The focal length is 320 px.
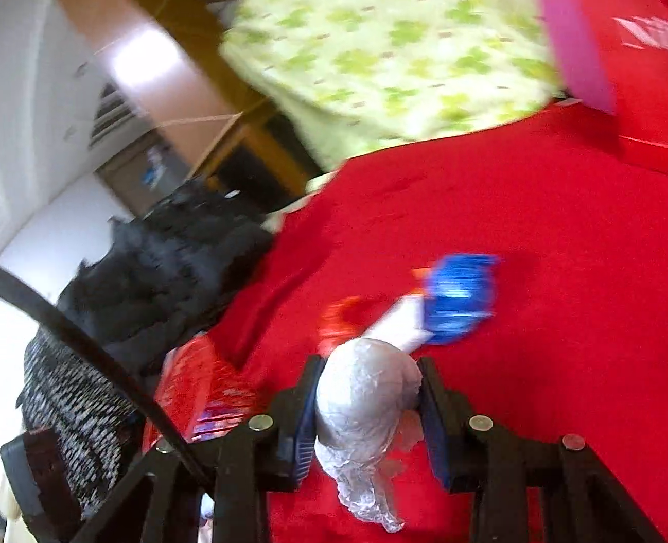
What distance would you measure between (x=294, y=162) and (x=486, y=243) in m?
0.894

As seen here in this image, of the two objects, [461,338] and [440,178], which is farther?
[440,178]

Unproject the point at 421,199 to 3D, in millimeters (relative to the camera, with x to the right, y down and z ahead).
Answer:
(169, -141, 593)

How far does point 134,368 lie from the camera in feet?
2.021

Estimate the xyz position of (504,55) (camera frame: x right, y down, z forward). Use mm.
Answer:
(444, -600, 620)

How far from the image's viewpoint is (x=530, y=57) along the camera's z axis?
22.74 inches

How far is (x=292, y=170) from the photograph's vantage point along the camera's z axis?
111.4 cm

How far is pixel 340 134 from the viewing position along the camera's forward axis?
1.078 m

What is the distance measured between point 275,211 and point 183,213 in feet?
1.221

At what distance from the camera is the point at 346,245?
26.63 inches

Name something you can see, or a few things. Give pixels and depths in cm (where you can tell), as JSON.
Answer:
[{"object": "cable", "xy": [53, 323]}, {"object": "red wrapper", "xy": [341, 320], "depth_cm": 41.4}, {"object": "white crumpled plastic wad", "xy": [362, 405], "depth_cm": 9.1}]

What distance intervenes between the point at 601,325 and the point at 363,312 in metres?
0.313

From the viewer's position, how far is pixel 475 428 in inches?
2.66

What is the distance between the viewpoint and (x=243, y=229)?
87.1 cm

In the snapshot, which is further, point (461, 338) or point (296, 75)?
point (296, 75)

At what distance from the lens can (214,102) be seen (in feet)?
3.163

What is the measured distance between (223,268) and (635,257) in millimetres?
756

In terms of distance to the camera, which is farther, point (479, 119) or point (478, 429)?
point (479, 119)
